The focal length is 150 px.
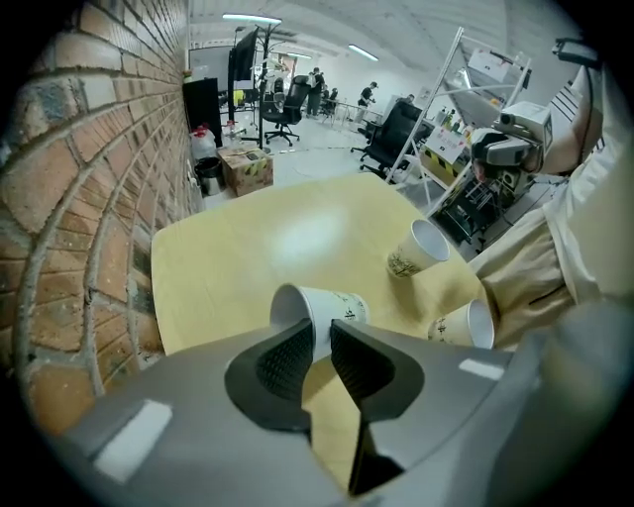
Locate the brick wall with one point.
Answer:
[78,198]

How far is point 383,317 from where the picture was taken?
206mm

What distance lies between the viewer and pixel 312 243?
0.848ft

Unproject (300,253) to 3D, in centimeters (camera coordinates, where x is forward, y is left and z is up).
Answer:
(24.3, 3.1, -0.9)

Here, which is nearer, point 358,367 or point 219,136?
point 358,367

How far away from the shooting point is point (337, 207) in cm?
32.5

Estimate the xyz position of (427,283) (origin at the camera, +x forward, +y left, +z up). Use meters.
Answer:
(0.257, -0.216, -0.073)

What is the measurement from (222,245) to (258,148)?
165.4 cm

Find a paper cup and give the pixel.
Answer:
(345, 310)

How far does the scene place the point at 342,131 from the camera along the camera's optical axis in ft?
11.390

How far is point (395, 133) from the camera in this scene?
1.630 meters

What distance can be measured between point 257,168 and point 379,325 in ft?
4.924

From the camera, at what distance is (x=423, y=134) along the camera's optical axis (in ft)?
4.162

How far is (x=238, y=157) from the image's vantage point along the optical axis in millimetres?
1192

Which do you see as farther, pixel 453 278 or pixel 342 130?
pixel 342 130

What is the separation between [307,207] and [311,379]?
293mm

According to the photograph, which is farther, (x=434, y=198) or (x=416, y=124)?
(x=434, y=198)

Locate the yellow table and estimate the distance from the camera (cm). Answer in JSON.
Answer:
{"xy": [248, 247], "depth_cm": 23.0}

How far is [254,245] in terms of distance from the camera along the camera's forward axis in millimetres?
234

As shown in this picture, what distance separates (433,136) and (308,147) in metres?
2.009
